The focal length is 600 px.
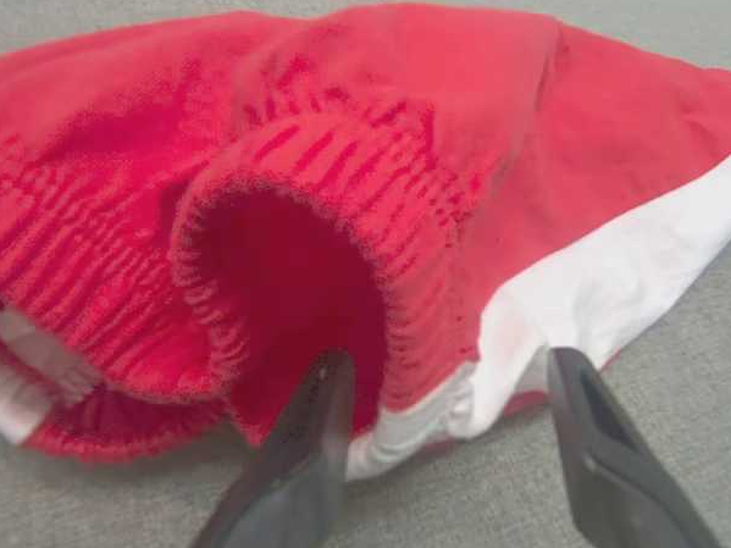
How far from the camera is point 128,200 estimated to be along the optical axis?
10.5cm

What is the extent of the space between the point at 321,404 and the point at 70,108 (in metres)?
0.063

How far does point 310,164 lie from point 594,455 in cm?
5.5

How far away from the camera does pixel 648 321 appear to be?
174mm

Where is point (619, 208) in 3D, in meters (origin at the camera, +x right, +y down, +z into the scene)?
(0.080, -0.021, 0.182)

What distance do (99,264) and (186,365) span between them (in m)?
0.021

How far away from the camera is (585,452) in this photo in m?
0.078

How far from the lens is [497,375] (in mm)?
131

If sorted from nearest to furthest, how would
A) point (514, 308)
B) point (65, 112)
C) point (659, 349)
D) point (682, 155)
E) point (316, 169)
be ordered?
point (316, 169)
point (65, 112)
point (514, 308)
point (659, 349)
point (682, 155)

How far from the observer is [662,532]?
63 millimetres

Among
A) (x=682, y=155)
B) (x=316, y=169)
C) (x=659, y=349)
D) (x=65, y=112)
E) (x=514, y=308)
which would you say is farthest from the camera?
(x=682, y=155)

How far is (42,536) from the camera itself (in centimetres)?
12.2

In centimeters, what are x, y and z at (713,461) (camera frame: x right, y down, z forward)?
(9.9, 5.3, 15.4)

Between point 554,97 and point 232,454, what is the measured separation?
0.145 metres

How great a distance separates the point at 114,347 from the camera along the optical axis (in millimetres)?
101

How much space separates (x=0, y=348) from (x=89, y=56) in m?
0.055

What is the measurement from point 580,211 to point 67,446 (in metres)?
0.142

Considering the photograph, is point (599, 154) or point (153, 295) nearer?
point (153, 295)

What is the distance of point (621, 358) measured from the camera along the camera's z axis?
0.562 ft

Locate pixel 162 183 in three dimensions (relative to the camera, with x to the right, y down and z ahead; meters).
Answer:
(-0.033, -0.015, 0.109)

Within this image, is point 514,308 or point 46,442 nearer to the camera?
point 46,442

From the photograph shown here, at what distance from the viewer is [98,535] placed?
0.123 metres

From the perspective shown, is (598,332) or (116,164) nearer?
(116,164)
